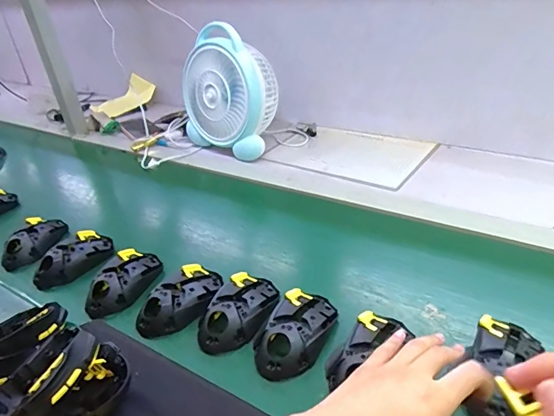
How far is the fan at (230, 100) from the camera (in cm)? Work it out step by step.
Endpoints: (234, 28), (234, 157)
Actual span ≈ 27.2 cm
Span in pixels = 157 − 28 = 129 px
Focal length ≈ 430 px
Distance = focal length × actual span ÷ span in pixels = 430 × 27.2 ÷ 129 = 90.7 cm
